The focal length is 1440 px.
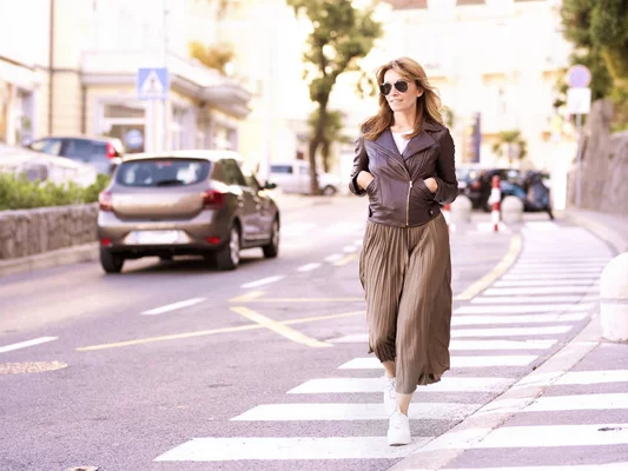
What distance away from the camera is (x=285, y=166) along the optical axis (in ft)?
228

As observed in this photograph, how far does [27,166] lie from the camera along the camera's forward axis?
28894 mm

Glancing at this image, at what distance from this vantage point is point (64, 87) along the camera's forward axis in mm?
46608

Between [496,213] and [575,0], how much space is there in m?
8.59

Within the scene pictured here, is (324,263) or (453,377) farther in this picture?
(324,263)

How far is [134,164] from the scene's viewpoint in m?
18.7

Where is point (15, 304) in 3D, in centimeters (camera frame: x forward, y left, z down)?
(1435, 298, 69)

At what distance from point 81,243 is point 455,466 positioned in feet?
56.5

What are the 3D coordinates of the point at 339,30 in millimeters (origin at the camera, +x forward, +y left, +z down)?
(64753, -1168, -9266)

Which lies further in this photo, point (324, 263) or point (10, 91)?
point (10, 91)

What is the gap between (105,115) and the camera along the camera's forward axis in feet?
160

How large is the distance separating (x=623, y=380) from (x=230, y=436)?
2356 millimetres

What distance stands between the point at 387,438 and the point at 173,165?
39.7 ft

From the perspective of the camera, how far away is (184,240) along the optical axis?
707 inches

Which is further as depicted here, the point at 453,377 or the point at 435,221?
the point at 453,377

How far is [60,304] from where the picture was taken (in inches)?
564

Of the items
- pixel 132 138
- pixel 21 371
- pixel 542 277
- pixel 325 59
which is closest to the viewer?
pixel 21 371

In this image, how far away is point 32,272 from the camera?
18.8 meters

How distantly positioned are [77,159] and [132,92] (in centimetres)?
1321

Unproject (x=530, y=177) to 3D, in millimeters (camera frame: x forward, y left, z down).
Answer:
(40669, -6134, -1650)

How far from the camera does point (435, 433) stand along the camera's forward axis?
6841mm

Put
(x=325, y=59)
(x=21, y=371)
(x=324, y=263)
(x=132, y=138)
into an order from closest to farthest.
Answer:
(x=21, y=371) → (x=324, y=263) → (x=132, y=138) → (x=325, y=59)

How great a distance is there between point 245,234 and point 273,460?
513 inches
